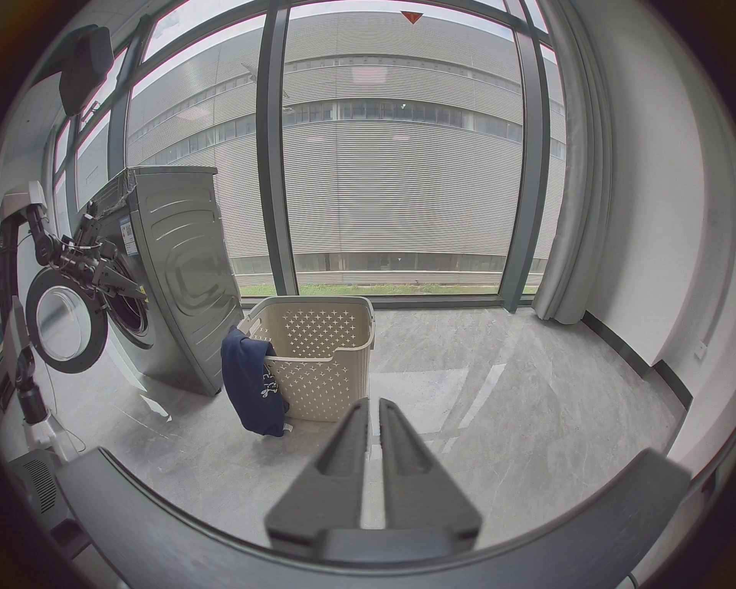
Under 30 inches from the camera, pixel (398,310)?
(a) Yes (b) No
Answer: (b)
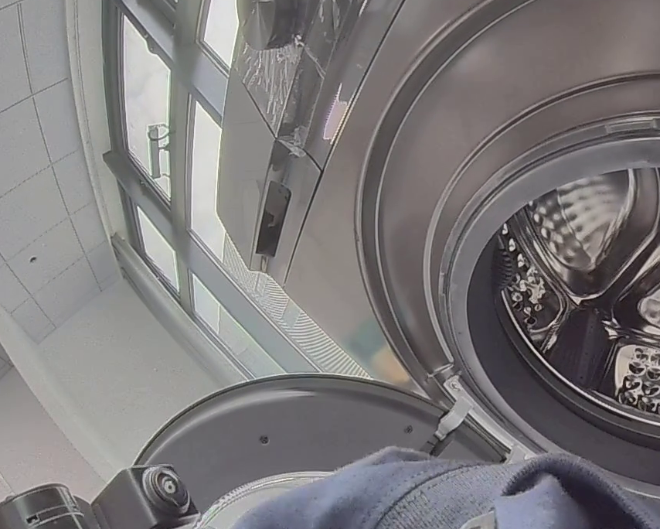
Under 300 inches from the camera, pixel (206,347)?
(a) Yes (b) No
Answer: (a)
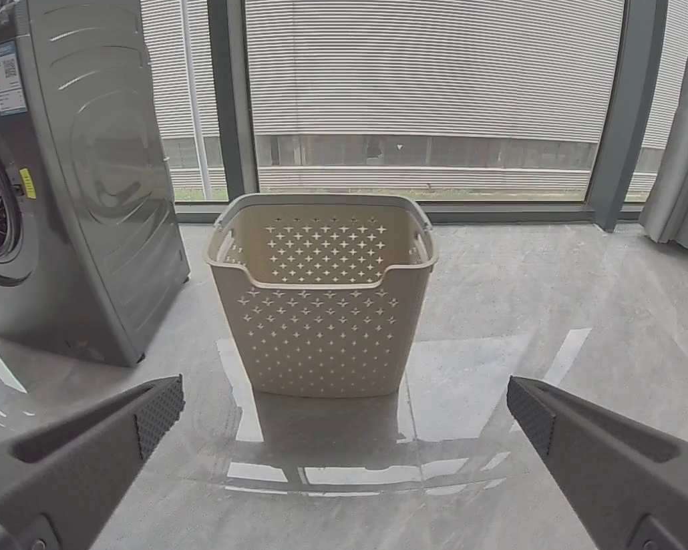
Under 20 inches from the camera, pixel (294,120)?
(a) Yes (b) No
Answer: (b)
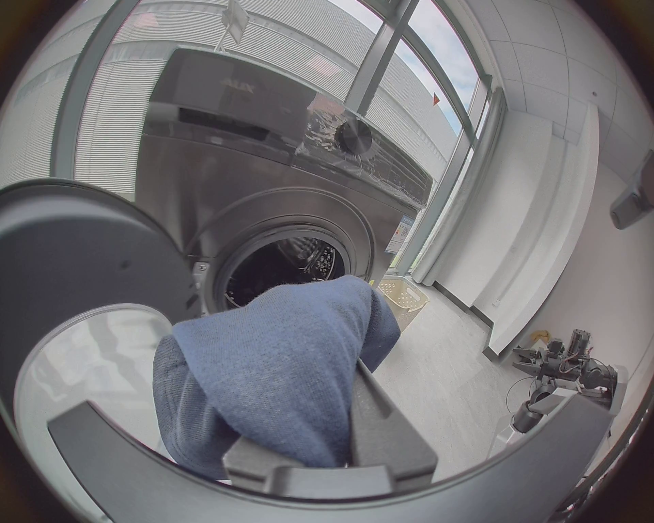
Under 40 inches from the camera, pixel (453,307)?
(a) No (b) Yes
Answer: (a)
